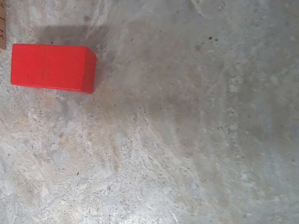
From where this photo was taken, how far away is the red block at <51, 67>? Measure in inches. I'd say 5.7 inches.
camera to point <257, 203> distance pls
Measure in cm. Maybe 17.9 centimetres.
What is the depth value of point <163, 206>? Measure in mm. It's about 179 millimetres away.
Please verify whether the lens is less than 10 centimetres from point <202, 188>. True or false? False.
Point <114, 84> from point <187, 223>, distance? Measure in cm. The distance is about 11.8 centimetres.
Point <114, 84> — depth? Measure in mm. Close to 175 millimetres.
